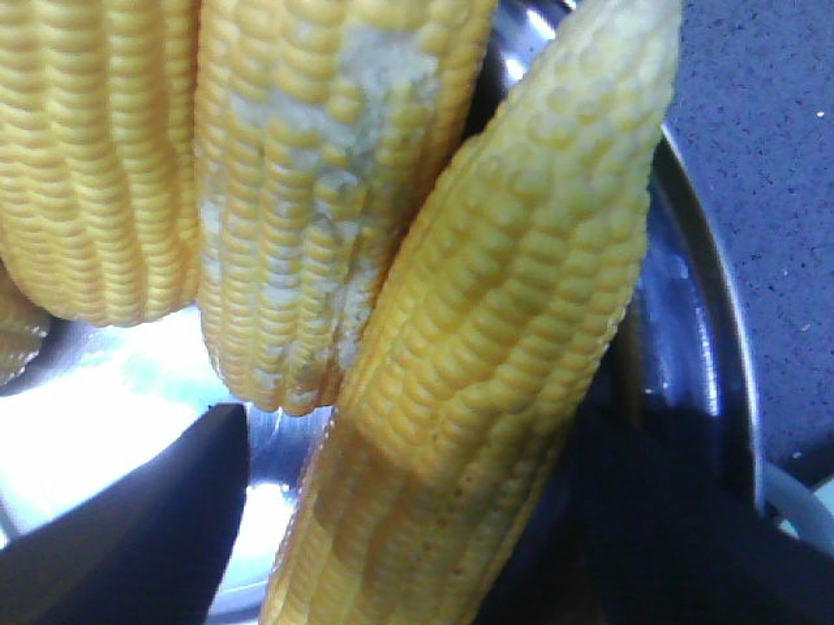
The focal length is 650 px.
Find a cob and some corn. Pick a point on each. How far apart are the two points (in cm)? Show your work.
Cob: at (508, 289), depth ≈ 9.1 cm
Corn: at (334, 103), depth ≈ 9.9 cm
Gap in the image plane ≈ 3.8 cm
Depth gap = 9.9 - 9.1 = 0.8 cm
Distance = sqrt(gap in the image plane^2 + depth gap^2) = sqrt(3.8^2 + 0.8^2) = 3.9 cm
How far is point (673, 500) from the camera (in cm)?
8.6
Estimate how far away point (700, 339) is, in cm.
12.8
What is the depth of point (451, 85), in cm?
9.9
